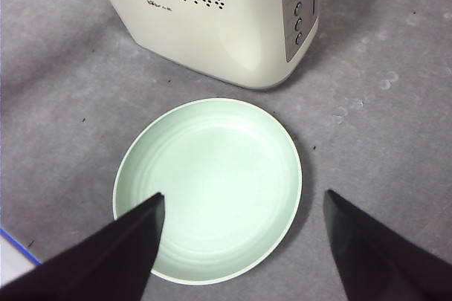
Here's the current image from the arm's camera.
To bring the tool in line with the plate at (149, 160), nudge it left.
The gripper's remaining advance to be level with the plate at (149, 160) is 23.5 cm.
